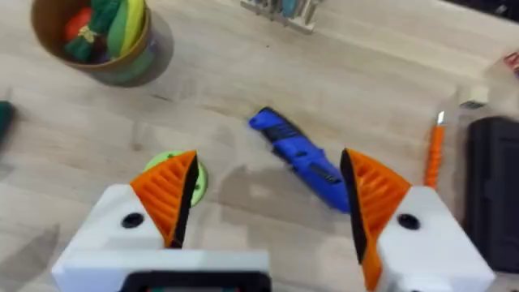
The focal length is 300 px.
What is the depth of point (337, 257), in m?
0.45
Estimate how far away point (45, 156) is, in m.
0.43
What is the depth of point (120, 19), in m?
0.36
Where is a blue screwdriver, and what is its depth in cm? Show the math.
Pixel: (300, 158)
Edge pixels: (293, 171), (317, 146)
Span in pixels = sqrt((317 - 293)^2 + (171 - 146)^2) = 35 px
Real span: about 5.0 cm
Distance from the camera = focal length * real span / span in pixels = 300 * 5.0 / 35 = 42.9 cm
